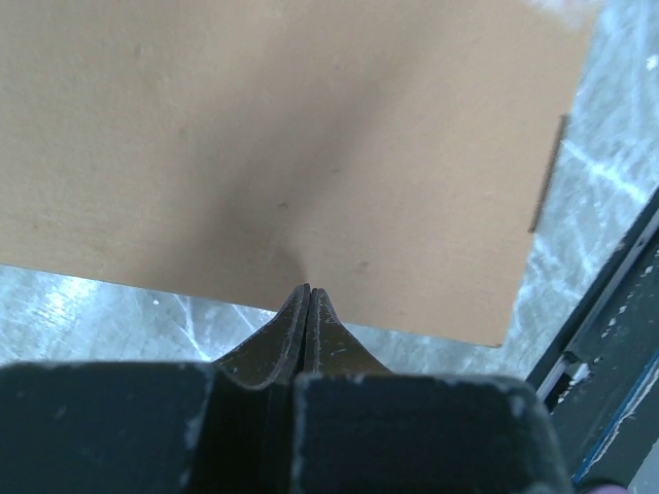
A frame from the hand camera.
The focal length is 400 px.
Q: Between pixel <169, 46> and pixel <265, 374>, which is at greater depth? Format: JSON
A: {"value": "pixel <169, 46>"}
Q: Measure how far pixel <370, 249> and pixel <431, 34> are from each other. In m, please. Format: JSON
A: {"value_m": 0.093}
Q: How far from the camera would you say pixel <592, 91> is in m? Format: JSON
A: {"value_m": 0.275}
